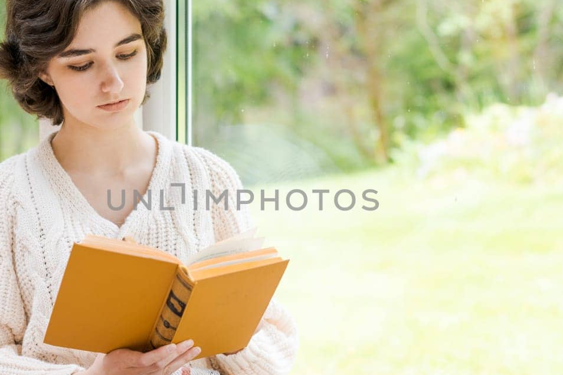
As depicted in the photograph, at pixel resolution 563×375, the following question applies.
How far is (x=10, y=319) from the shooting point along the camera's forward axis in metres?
1.53

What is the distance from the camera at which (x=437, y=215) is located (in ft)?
7.00

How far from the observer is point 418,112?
2081mm

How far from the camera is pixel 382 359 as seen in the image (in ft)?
7.28

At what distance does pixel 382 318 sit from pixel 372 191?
33 centimetres

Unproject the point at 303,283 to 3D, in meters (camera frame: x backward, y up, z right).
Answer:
(-2.19, -0.24, 0.05)

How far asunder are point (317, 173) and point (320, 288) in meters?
0.30

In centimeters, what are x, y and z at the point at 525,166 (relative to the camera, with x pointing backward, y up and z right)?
(-208, 5, 56)

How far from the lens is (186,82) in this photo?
6.88 ft

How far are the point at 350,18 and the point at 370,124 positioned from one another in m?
0.25

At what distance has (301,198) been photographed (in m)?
2.11

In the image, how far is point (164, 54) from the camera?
2032 millimetres

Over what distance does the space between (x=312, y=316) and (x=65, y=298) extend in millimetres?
1060

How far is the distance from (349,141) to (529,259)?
1.65 feet

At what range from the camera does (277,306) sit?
5.56ft

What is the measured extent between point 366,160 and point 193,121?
0.42m

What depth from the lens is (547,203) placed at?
2063mm

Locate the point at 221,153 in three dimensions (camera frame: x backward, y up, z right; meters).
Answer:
(-2.10, 0.08, -0.14)
